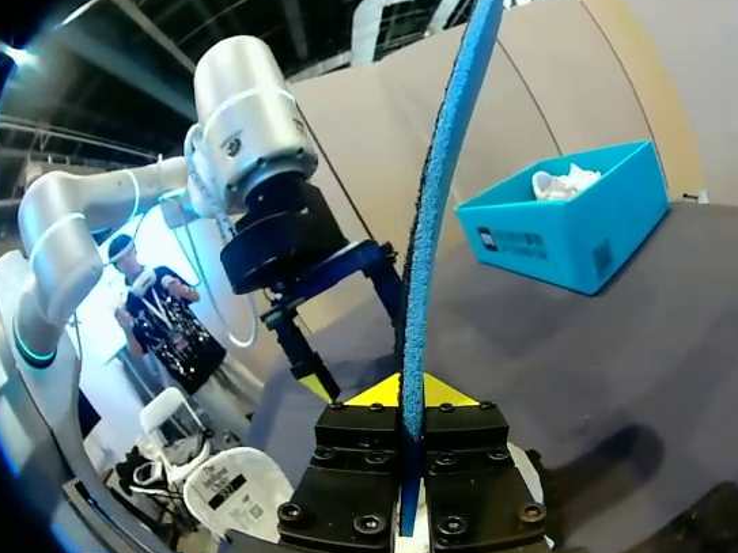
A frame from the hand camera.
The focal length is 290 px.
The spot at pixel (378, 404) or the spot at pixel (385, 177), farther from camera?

The spot at pixel (385, 177)

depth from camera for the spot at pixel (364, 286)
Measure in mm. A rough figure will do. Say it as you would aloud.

One thousand seven hundred twenty-four millimetres

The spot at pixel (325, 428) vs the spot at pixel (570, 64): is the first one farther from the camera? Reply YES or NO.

NO

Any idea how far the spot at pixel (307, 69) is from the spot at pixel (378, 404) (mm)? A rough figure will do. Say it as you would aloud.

Six thousand three hundred forty-one millimetres

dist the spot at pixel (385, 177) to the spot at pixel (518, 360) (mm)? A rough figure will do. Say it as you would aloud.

One thousand four hundred eighty-two millimetres

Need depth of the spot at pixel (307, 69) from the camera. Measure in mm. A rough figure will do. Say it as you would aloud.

Four thousand six hundred thirty-six millimetres

